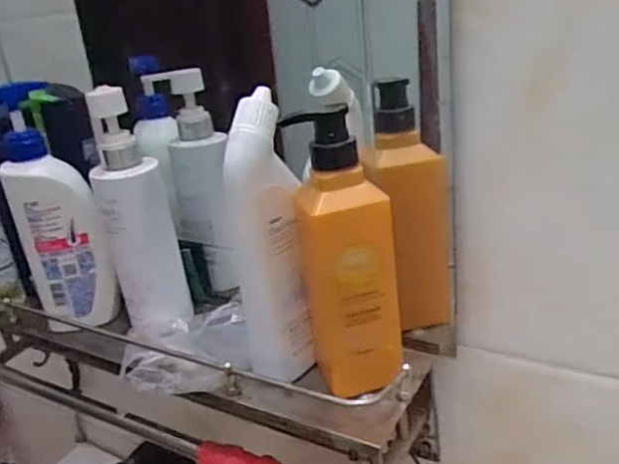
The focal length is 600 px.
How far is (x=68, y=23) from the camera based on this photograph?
1.15 meters

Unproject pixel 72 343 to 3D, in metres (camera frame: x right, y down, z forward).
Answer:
(-0.243, 0.114, 0.612)

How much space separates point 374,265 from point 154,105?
0.39 meters

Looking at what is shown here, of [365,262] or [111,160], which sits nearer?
[365,262]

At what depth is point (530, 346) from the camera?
1.646ft

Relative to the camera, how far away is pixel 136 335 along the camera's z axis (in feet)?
1.89

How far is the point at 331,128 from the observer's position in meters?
0.42

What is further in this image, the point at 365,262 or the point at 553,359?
the point at 553,359

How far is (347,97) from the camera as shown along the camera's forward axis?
532mm

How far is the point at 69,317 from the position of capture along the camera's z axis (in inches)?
24.66

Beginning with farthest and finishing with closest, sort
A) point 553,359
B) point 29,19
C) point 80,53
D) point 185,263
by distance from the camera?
point 80,53
point 29,19
point 185,263
point 553,359

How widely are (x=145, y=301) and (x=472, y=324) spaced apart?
314 mm

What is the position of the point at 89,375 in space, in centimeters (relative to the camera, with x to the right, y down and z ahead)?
(-33.7, 22.0, 91.6)

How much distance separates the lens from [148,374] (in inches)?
20.77

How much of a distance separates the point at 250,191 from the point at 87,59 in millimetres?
913

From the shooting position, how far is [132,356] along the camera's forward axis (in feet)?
1.81

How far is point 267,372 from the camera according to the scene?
498mm

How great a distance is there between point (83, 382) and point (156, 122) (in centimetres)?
45.4

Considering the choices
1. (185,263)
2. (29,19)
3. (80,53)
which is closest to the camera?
(185,263)

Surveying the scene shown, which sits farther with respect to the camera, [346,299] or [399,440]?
[399,440]

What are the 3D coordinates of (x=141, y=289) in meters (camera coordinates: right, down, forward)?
(-0.166, 0.056, 0.588)

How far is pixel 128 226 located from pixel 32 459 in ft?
2.84

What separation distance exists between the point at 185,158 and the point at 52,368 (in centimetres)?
42.4
